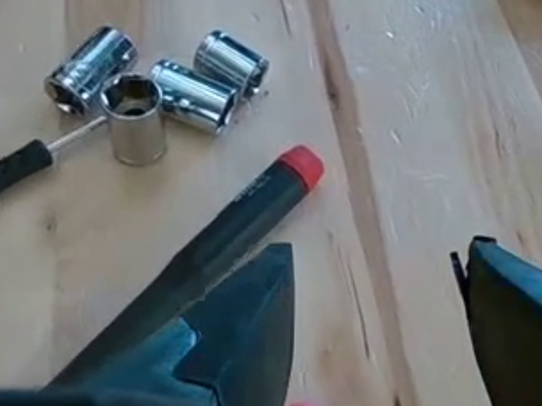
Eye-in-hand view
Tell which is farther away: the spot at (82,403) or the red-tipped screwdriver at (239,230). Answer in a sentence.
I think the red-tipped screwdriver at (239,230).
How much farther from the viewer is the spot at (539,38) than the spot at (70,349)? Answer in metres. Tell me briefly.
by 0.074 m
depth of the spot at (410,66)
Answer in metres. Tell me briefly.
Depth: 0.218 m.
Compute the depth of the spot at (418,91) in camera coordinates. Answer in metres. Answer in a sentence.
The camera is 0.212 m from the spot at (418,91).
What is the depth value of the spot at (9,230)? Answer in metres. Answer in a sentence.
The spot at (9,230) sits about 0.172 m away.
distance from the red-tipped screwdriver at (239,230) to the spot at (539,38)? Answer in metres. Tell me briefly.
approx 0.161 m
